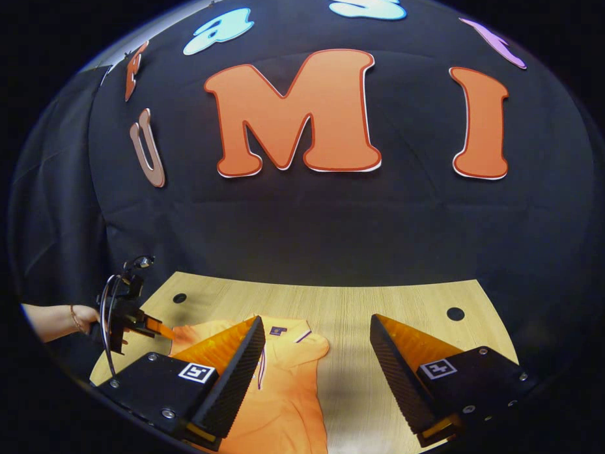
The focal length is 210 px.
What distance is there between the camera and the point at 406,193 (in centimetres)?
38.9

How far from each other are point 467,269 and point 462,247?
11.7 cm

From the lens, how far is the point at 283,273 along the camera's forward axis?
0.617m

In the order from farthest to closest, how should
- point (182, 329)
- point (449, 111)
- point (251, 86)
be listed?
point (182, 329)
point (251, 86)
point (449, 111)

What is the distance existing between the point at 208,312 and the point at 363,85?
0.733m

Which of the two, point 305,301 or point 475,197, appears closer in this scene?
point 475,197

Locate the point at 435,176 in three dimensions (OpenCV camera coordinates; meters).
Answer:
(0.266, -0.118, 0.349)

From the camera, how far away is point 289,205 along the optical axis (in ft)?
1.555

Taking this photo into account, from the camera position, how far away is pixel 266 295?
595 mm

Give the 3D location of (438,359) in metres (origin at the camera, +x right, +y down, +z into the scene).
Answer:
(0.067, 0.075, 0.066)

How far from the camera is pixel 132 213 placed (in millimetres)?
609

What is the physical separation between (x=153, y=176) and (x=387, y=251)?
2.375 ft

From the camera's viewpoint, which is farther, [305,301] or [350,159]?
[305,301]

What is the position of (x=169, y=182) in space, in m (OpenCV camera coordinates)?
(-0.392, -0.150, 0.513)

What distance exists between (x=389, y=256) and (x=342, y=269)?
0.135 meters

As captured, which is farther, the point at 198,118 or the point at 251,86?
the point at 198,118

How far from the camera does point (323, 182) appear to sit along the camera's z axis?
0.420 metres

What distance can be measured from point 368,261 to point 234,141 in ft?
1.523

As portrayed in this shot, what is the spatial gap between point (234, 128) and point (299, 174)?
181 mm

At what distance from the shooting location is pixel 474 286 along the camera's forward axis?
46.4 centimetres

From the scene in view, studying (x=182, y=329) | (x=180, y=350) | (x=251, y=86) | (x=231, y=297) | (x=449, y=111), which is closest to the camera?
(x=449, y=111)

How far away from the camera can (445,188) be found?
1.170ft

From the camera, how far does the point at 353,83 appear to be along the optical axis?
283 millimetres
